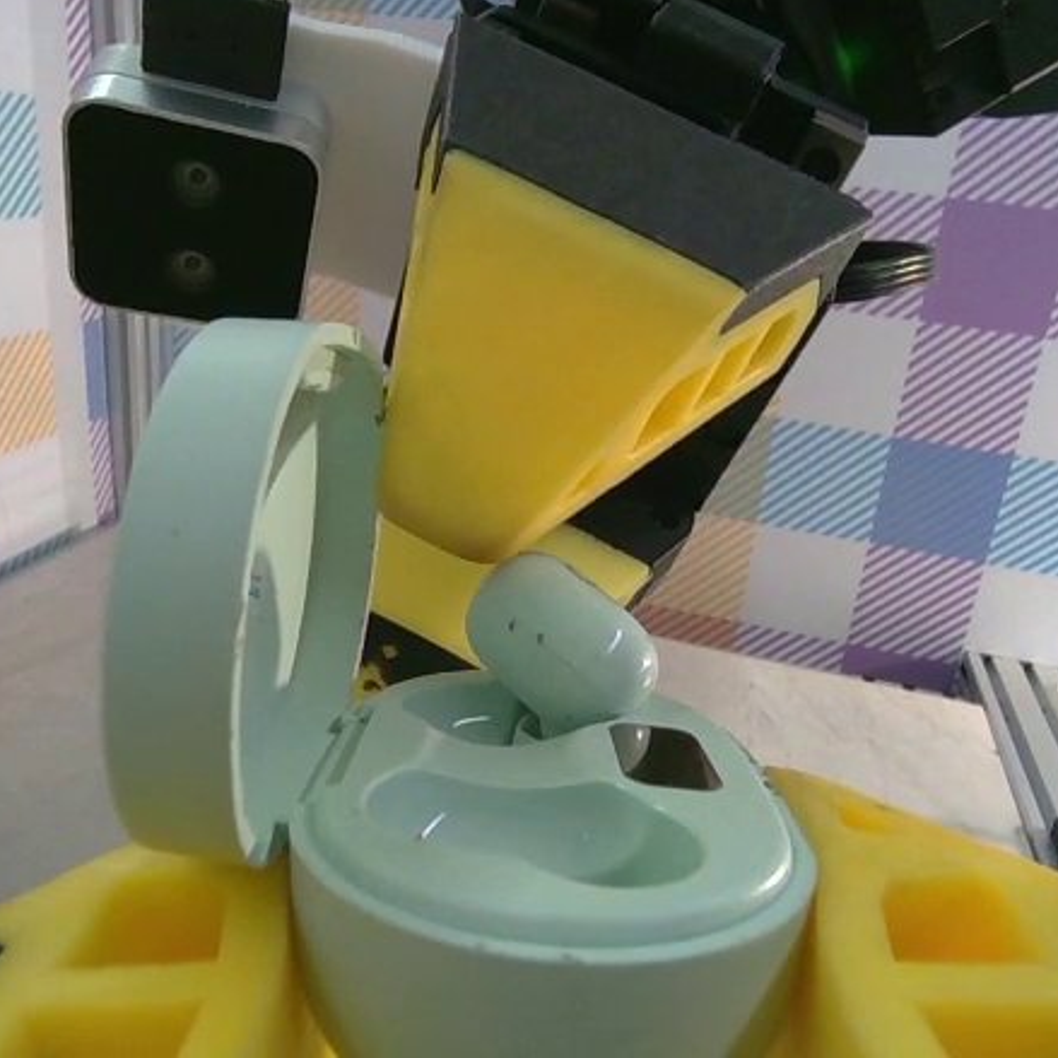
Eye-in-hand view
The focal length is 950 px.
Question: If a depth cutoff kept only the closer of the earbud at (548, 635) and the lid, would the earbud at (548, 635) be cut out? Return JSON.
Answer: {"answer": "yes"}

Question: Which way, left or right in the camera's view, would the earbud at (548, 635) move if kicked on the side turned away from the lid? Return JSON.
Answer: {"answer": "left"}

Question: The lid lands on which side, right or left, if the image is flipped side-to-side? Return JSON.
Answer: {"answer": "right"}

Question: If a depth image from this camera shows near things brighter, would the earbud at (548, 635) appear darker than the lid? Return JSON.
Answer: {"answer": "yes"}

